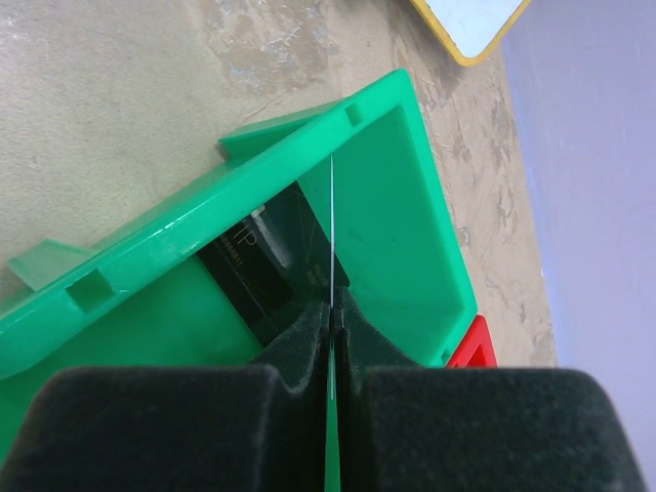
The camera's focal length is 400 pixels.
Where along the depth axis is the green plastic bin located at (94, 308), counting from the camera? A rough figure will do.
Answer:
Roughly 8 cm.
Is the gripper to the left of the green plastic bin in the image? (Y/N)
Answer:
N
